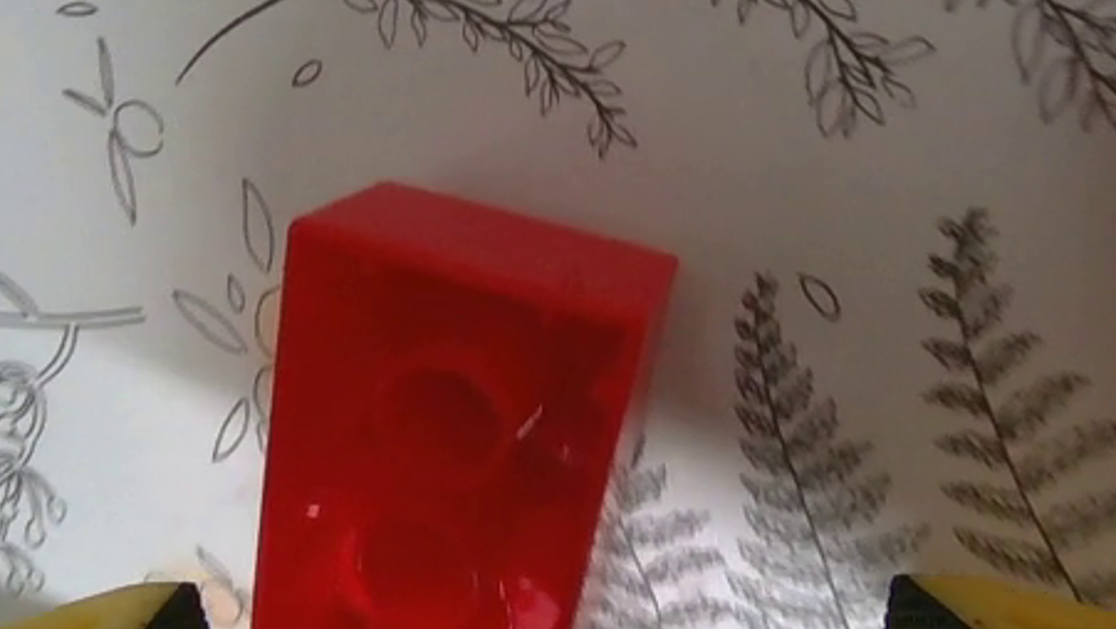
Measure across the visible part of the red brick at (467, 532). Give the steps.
True size ~ 3.2 cm
Edge pixels: (265, 479), (588, 565)
Apparent size = sqrt((588 - 265)**2 + (565 - 479)**2) = 334 px
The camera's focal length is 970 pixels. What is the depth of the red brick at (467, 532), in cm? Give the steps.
Depth = focal length * true size / apparent size = 970 * 3.2 / 334 = 9.3 cm
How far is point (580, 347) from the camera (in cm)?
8.0
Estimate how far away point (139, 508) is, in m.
0.128
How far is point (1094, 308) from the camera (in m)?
0.087
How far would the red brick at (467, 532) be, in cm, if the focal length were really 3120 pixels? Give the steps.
Depth = focal length * true size / apparent size = 3120 * 3.2 / 334 = 29.9 cm
